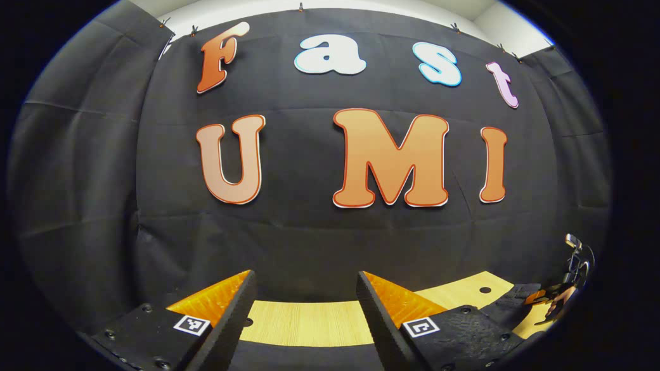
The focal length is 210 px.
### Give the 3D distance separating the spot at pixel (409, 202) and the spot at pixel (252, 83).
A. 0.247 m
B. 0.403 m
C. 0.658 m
C. 0.658 m

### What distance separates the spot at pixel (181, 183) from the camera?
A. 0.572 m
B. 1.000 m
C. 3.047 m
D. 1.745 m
A. 0.572 m

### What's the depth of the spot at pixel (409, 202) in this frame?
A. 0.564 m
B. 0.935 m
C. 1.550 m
A. 0.564 m

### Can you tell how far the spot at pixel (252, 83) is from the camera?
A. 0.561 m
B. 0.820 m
A. 0.561 m

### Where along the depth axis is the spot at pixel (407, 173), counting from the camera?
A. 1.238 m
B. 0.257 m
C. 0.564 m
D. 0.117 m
C. 0.564 m

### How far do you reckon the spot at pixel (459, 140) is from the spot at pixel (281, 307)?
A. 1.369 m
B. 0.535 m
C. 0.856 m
C. 0.856 m

